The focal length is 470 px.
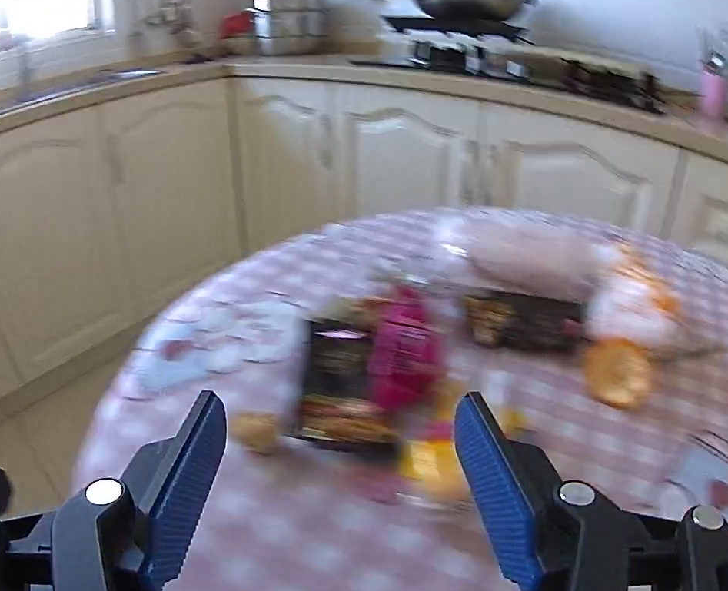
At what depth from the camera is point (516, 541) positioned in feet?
0.25

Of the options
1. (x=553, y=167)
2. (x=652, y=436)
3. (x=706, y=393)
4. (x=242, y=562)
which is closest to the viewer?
(x=242, y=562)

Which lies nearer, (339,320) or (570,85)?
(339,320)

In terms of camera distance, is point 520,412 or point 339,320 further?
point 339,320

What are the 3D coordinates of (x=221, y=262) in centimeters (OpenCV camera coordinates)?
(-47.8, -11.0, 153.9)

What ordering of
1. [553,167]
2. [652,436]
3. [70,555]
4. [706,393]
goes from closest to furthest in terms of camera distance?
[70,555], [652,436], [706,393], [553,167]

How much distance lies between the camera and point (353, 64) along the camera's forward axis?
42.48 inches

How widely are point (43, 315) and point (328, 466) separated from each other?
1.20 m

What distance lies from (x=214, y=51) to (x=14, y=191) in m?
1.18

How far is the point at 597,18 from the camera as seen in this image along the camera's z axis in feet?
3.51

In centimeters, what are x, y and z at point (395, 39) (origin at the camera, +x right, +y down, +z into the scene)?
(12.1, -90.2, 150.3)

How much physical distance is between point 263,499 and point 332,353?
94mm

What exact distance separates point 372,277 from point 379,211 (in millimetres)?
835

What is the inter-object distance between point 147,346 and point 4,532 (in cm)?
23.3

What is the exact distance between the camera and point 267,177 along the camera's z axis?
1.38 meters

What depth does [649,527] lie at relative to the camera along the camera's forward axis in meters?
0.07

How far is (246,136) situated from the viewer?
136.2 centimetres

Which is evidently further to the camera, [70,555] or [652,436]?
[652,436]

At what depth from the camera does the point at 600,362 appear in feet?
0.81

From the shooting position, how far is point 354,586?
159 mm

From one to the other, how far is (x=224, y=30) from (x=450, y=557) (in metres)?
2.04

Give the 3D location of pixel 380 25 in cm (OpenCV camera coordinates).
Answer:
(6.9, -96.6, 150.9)

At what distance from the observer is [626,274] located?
0.28 meters
